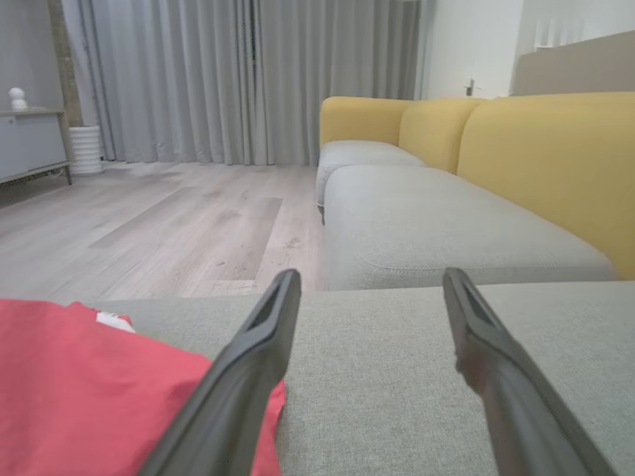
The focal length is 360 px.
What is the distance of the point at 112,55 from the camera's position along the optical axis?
337.6 cm

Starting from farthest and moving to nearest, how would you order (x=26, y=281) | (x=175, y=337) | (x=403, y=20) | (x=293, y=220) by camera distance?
(x=403, y=20) → (x=293, y=220) → (x=26, y=281) → (x=175, y=337)

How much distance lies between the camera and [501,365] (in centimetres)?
6.4

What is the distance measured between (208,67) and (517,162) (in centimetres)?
309.1

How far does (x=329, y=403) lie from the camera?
0.269 metres

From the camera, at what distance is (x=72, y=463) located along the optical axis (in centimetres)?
17.5

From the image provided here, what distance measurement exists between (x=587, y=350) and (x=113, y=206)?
236.4 cm

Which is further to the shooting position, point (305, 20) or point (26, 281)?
point (305, 20)

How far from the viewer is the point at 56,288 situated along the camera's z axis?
126.2cm

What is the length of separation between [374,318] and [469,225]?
47.0cm

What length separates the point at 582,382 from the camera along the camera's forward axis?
0.268m

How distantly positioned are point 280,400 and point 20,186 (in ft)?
10.057

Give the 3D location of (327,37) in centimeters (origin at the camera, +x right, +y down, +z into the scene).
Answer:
(10.0, -183.1, 333.5)

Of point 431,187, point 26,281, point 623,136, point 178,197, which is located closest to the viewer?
point 623,136

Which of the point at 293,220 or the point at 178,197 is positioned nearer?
the point at 293,220

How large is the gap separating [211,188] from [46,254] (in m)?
1.215

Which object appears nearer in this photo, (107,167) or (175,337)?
(175,337)

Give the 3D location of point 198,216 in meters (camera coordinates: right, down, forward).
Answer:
(-0.624, -0.113, 2.026)

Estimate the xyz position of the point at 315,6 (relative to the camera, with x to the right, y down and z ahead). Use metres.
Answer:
(-0.014, -2.066, 3.261)

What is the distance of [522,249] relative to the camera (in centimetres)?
65.8

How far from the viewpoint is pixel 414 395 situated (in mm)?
270

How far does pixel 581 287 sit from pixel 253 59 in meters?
3.535

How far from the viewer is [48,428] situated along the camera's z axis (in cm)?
19.0
